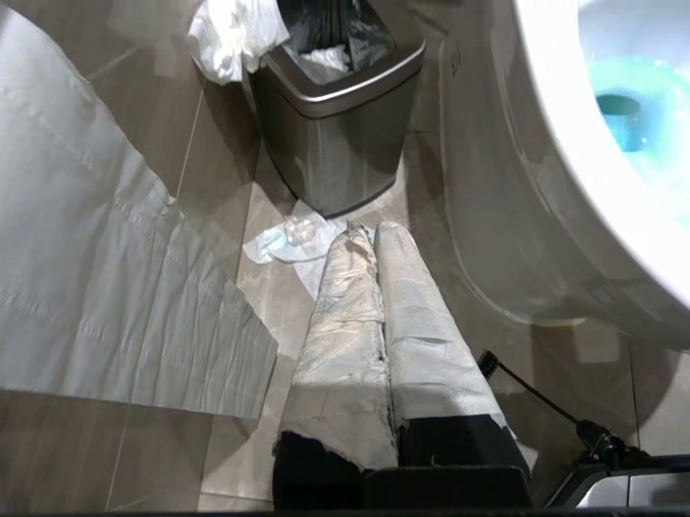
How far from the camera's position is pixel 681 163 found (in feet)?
1.771

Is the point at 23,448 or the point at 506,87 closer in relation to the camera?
the point at 23,448

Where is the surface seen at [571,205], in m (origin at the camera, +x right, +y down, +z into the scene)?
(0.166, -0.039, 0.350)

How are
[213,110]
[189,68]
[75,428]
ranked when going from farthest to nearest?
[213,110]
[189,68]
[75,428]

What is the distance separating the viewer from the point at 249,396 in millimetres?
513

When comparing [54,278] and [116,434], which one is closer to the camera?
[54,278]

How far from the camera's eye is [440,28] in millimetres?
957

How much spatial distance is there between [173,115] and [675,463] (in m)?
0.610

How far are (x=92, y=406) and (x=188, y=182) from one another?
0.878 ft

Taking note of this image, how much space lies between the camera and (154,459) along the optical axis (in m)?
0.486

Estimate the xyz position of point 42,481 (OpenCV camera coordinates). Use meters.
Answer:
(-0.205, 0.151, 0.306)

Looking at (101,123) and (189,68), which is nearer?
(101,123)

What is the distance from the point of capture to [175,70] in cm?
46.6

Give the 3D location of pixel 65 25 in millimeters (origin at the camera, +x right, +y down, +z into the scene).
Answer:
(-179, -149, 293)

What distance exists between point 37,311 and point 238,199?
2.001ft

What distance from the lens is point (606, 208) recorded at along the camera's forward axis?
328mm

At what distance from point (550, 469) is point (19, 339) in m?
0.740

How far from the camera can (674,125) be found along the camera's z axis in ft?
1.836

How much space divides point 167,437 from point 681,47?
72.6 centimetres

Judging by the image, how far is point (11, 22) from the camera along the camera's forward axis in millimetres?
132

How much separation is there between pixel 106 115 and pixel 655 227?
336 millimetres

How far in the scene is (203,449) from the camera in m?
0.653

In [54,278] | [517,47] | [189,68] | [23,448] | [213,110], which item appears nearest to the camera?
[54,278]
